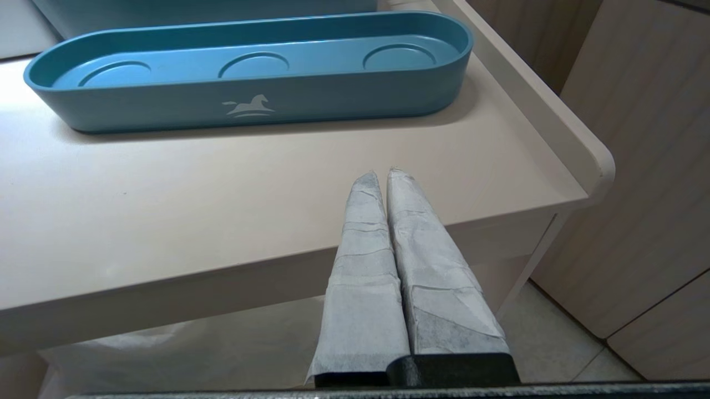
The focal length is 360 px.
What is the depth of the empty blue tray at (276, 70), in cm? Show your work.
True span: about 36.2 cm
Endpoints: (27, 84), (468, 60)
Apparent span = sqrt((468 - 27)^2 + (84 - 60)^2) = 442 px
Depth = focal length * true span / apparent span = 360 * 36.2 / 442 = 29.5 cm
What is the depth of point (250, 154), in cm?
29.5
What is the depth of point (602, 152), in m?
0.236
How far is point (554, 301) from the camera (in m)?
0.993
